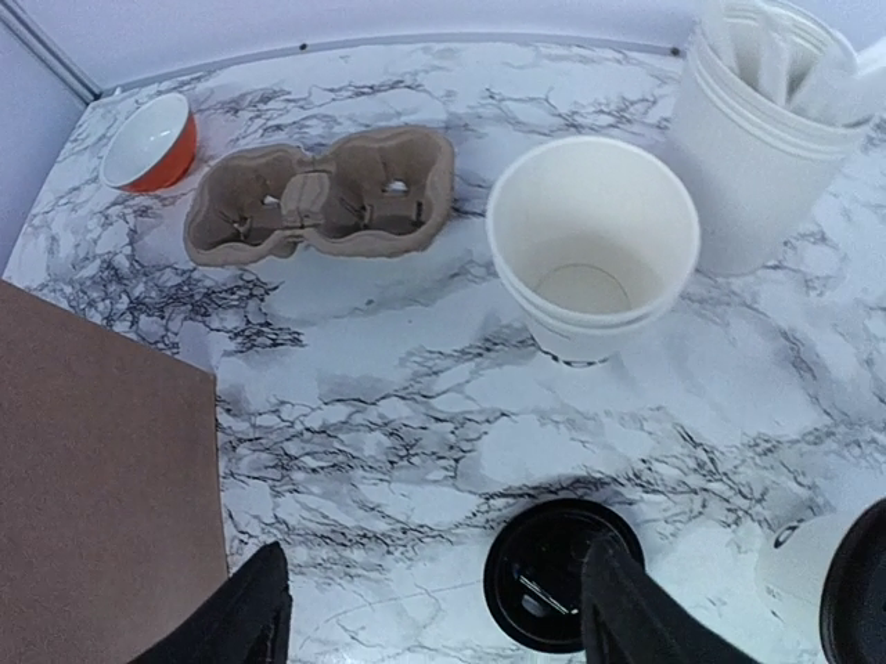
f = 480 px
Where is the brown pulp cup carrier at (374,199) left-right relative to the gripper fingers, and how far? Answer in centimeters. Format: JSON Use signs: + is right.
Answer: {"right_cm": -4.3}
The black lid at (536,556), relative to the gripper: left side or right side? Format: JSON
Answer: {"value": "right"}
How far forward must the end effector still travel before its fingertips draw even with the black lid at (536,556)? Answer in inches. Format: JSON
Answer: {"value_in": 4.1}
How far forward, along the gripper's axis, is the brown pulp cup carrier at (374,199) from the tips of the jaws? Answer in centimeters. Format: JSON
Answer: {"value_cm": 30.2}
